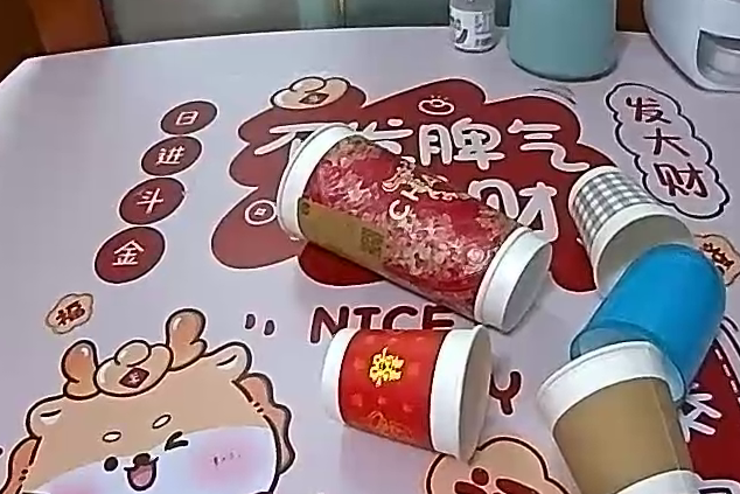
> Which of the blue cup at 664,300 and the long red patterned cup at 354,200 is at the greater distance from the camera?
long red patterned cup
> How long is the long red patterned cup at 354,200 in reality? (in centimetres) No need to be exact.
18
> I'm curious how wide the long red patterned cup at 354,200 is. (in centimetres) No need to be exact.
7
> Quick one: depth of the teal canister? (in centimetres) No need to be exact.
66
> Distance, the long red patterned cup at 354,200 to the blue cup at 664,300? (in centimetres) No need to be exact.
20
